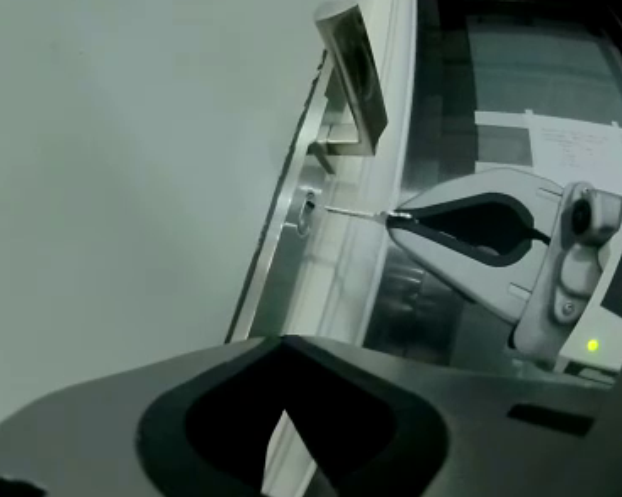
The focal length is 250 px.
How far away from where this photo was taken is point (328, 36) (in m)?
0.112

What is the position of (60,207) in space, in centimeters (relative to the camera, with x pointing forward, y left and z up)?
(6.9, 9.5, 1.3)

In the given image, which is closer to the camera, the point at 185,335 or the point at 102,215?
the point at 102,215

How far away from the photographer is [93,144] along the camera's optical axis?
0.075 metres

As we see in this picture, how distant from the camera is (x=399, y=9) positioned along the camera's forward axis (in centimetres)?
35.1

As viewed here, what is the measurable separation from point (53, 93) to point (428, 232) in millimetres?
210

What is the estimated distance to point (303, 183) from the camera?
208 millimetres

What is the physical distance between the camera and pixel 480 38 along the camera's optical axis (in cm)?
67.5

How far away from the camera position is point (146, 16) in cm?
7.1

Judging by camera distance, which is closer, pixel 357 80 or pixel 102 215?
pixel 102 215

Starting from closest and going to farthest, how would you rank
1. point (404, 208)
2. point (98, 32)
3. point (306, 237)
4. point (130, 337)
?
1. point (98, 32)
2. point (130, 337)
3. point (404, 208)
4. point (306, 237)

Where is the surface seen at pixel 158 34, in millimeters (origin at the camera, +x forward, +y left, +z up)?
(80, 70, 99)

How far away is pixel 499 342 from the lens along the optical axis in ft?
1.685

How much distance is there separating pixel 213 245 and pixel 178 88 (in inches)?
3.68

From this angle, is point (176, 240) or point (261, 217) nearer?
point (176, 240)

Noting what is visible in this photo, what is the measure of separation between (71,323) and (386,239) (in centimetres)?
33.2

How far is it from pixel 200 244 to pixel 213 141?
0.061m

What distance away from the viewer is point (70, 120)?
6.3 centimetres

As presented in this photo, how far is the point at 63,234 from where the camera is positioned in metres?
0.073

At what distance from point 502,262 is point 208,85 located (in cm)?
20.2

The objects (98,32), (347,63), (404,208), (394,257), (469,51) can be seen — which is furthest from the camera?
(469,51)

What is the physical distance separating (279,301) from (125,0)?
0.222 m

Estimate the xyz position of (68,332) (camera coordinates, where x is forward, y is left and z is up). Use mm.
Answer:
(81, 102, -41)
